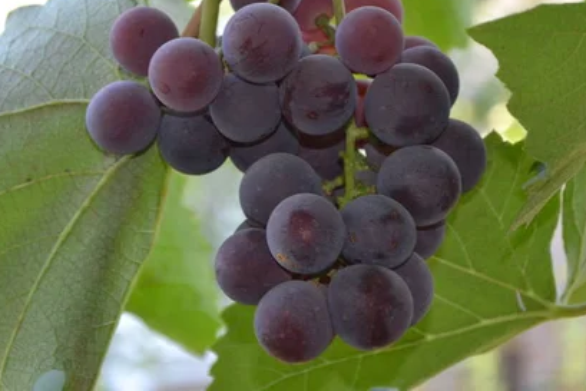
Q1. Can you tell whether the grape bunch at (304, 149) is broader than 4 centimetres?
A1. yes

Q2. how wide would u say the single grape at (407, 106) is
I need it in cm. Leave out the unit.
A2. 1.7

